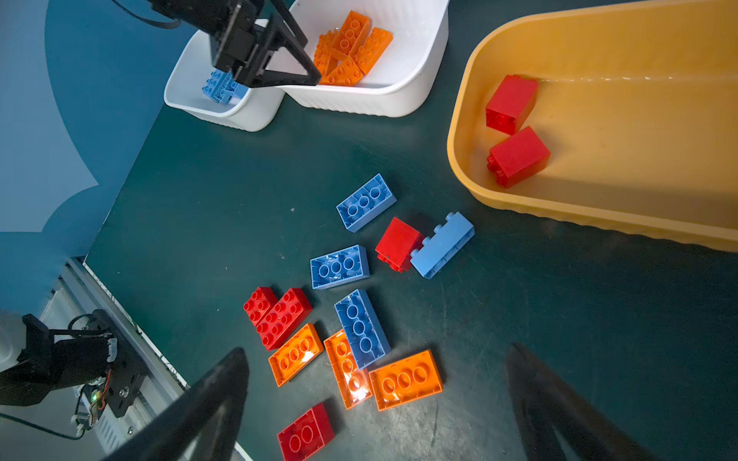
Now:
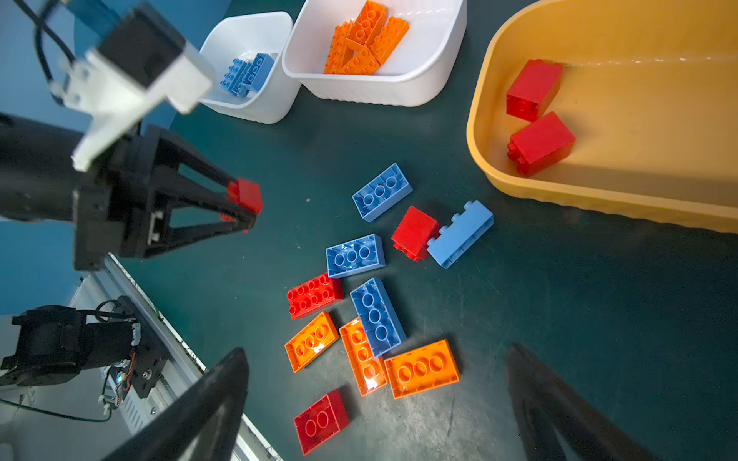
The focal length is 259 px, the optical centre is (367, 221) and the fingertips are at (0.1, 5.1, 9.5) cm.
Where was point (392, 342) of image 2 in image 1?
[377, 353]
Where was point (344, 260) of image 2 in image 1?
[328, 271]
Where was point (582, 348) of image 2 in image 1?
[559, 356]
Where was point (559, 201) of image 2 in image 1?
[536, 213]
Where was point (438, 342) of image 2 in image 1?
[422, 353]
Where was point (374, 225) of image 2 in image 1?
[358, 235]
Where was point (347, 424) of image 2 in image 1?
[332, 438]
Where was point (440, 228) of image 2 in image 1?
[423, 239]
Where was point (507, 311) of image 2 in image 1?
[488, 321]
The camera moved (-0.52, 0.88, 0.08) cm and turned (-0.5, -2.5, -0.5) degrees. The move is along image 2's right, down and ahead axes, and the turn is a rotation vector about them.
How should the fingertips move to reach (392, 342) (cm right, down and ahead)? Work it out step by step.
In image 1: (377, 353)
Lens distortion: small
Corrected for the turn = (377, 353) rotated by (0.5, 2.5, 0.5) degrees = (387, 351)
Shift in y = 351 - 342 = 9 px, too small to triangulate
Depth: about 25.5 cm
Right of the camera: about 2.5 cm
Down from the camera: about 11.1 cm
From the fingertips = (right, down, depth) - fingertips = (2.5, 11.1, 25.5) - (0.1, 5.1, 9.5) = (2.4, 6.0, 16.0) cm
Is that point where the fingertips would close? no
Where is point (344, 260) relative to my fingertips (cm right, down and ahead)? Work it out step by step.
In image 1: (328, 271)
Lens distortion: small
Corrected for the turn = (328, 271) rotated by (0.5, 2.5, 0.5) degrees = (339, 268)
Shift in y = 268 - 260 = 8 px, too small to triangulate
Depth: about 29.9 cm
Right of the camera: about -2.6 cm
Down from the camera: about 4.2 cm
From the fingertips = (right, down, depth) - fingertips = (-2.6, 4.2, 29.9) - (0.1, 5.1, 9.5) = (-2.7, -0.9, 20.4) cm
Is that point where the fingertips would close? no
